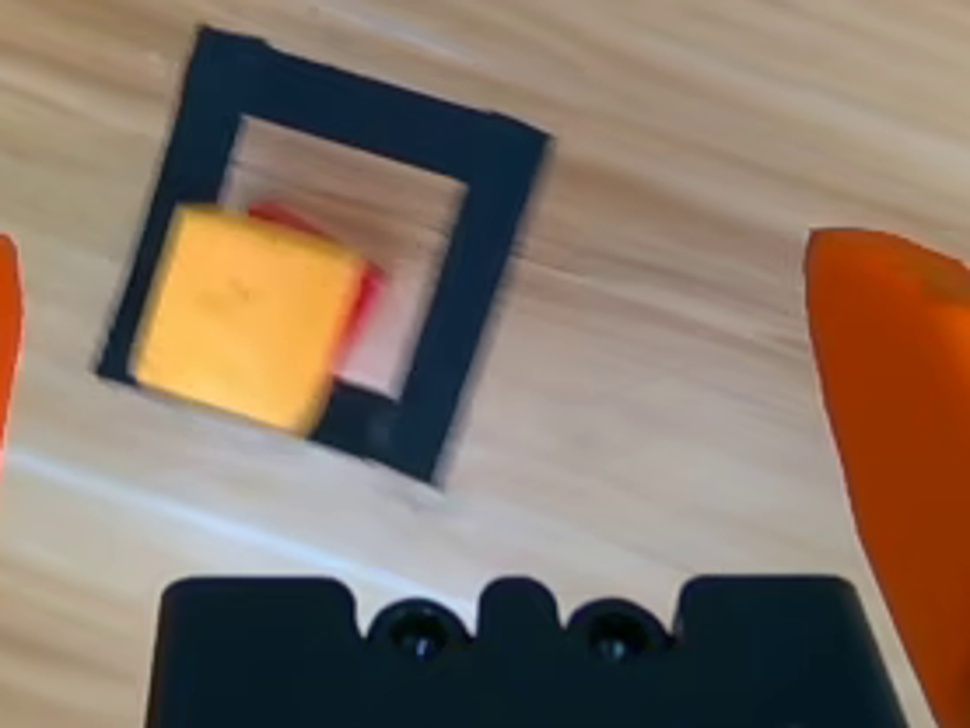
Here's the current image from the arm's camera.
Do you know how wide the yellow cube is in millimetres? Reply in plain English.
The yellow cube has a width of 45 mm.
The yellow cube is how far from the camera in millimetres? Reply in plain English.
The camera is separated from the yellow cube by 302 mm.
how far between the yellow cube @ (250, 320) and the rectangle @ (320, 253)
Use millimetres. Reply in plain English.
As the crow flies, the yellow cube to the rectangle is 21 mm.
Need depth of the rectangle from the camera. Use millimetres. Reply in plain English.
Looking through the camera, the rectangle is about 302 mm away.
